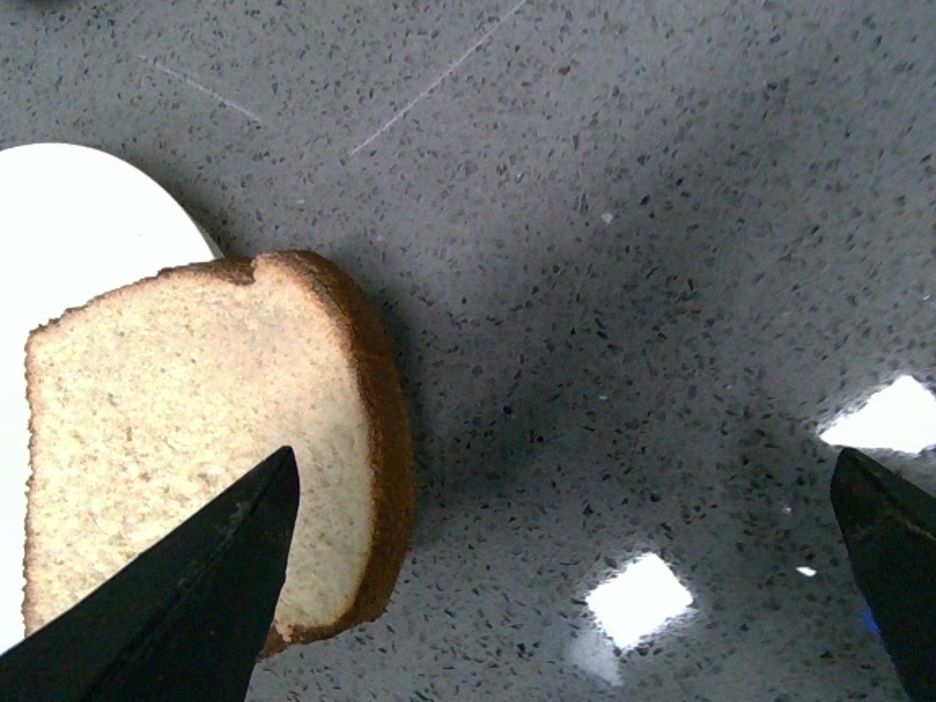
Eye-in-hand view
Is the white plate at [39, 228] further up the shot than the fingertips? Yes.
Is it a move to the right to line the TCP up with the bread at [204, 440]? No.
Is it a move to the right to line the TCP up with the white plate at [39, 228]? No.
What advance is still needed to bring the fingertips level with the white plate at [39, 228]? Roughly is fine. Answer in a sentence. To be level with the white plate at [39, 228], the gripper must still advance 13 cm.
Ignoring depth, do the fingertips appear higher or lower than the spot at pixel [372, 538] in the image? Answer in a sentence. The fingertips are higher in the image.
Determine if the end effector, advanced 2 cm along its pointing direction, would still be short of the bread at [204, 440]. Yes.
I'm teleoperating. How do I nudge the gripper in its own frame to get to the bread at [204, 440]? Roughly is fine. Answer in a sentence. Move 8 cm to the left, 4 cm down and 5 cm forward.
